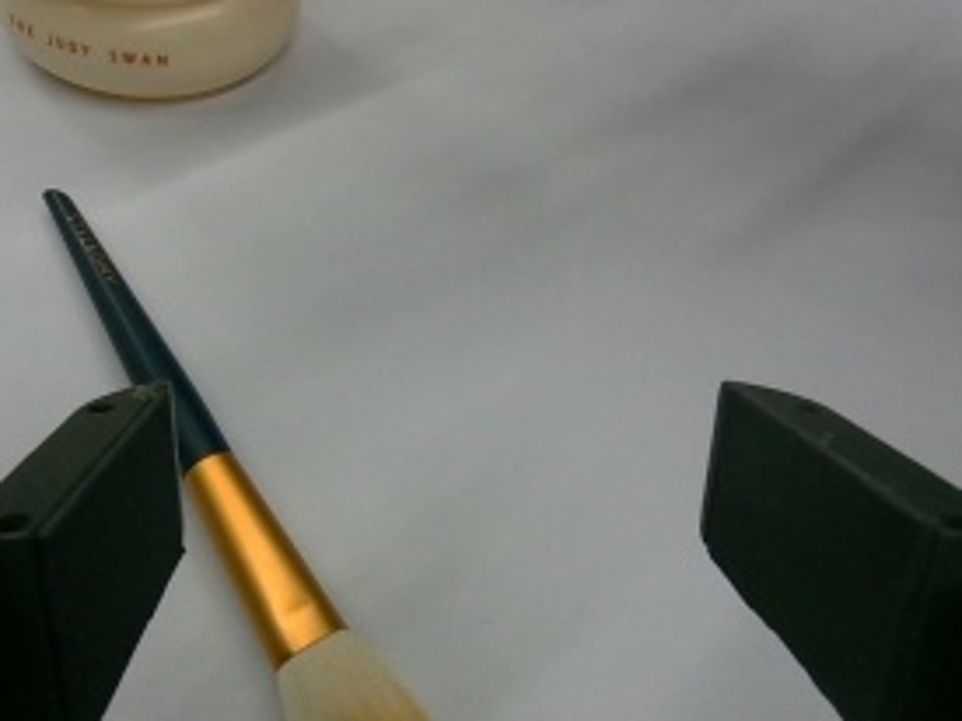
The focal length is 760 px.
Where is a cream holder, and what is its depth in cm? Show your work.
Location: (134, 50)
Edges: (5, 26), (292, 26)
Span in pixels = 292 − 5 = 287 px
Actual span ≈ 9.1 cm
Depth = focal length × actual span / span in pixels = 760 × 9.1 / 287 = 24.1 cm
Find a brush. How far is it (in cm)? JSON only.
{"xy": [355, 719], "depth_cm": 13.2}
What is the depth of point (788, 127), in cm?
28.7
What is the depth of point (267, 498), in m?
0.17
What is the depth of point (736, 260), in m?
0.24
